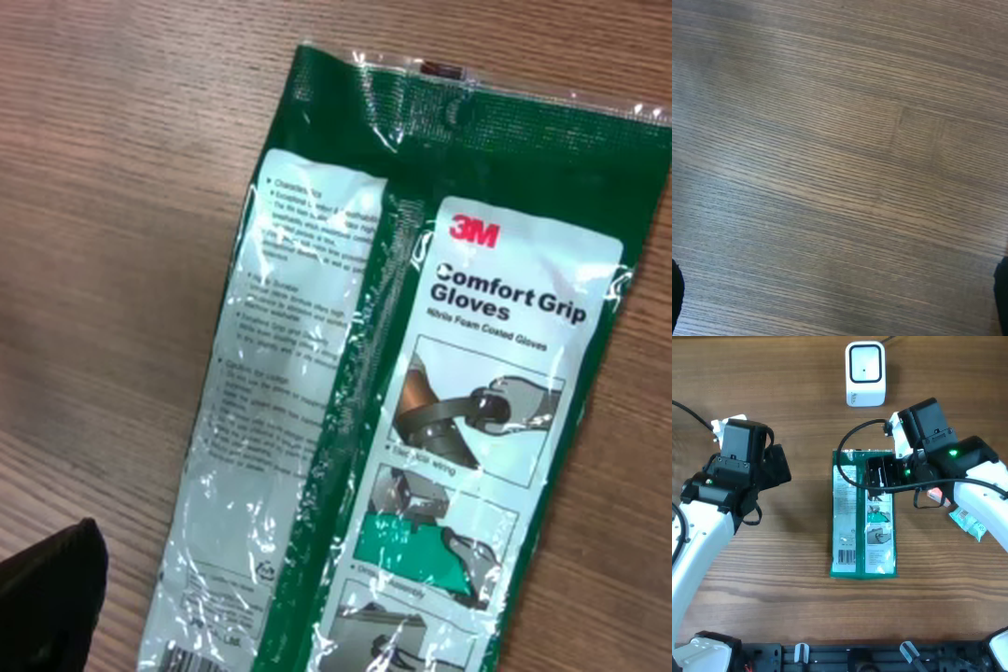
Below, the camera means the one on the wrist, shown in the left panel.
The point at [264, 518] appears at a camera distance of 23.7 centimetres.
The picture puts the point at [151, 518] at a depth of 26.7 centimetres.
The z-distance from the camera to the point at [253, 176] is 23.0 centimetres.
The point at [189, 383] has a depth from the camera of 25.7 centimetres.
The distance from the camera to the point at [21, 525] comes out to 29.5 centimetres.
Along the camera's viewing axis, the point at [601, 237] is 18.9 centimetres out.
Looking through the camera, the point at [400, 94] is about 21.5 centimetres away.
